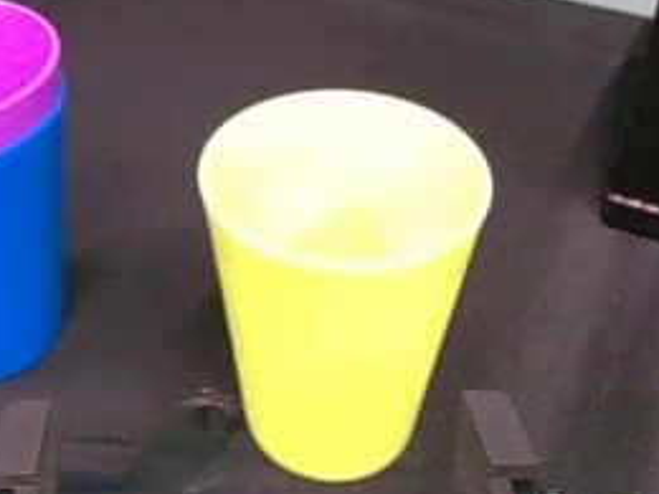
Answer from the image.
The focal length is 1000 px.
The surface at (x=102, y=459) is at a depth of 26 cm.
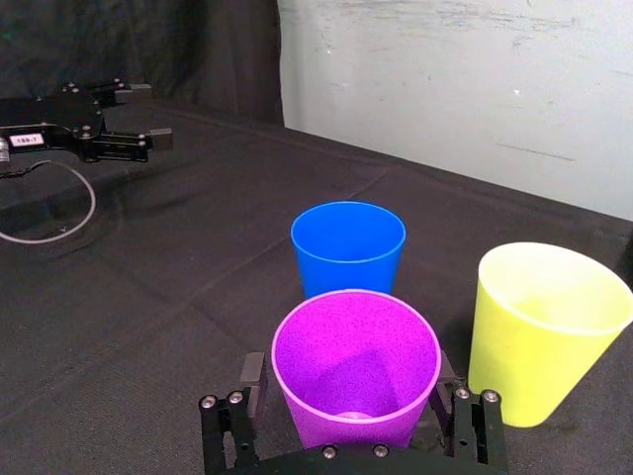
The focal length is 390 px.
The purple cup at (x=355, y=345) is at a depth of 18 cm.
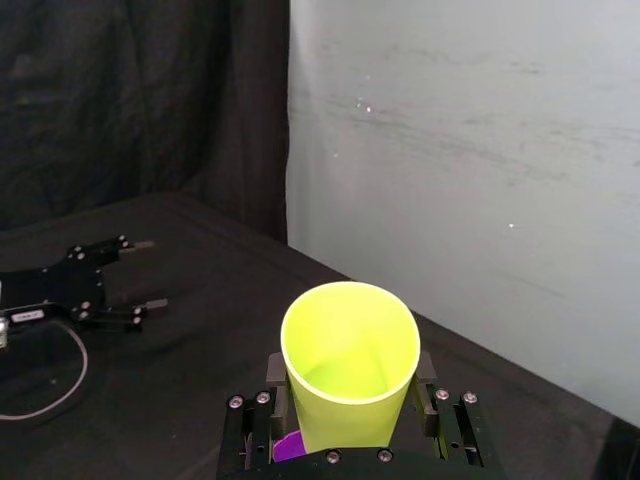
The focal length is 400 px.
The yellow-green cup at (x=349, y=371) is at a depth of 19 cm.
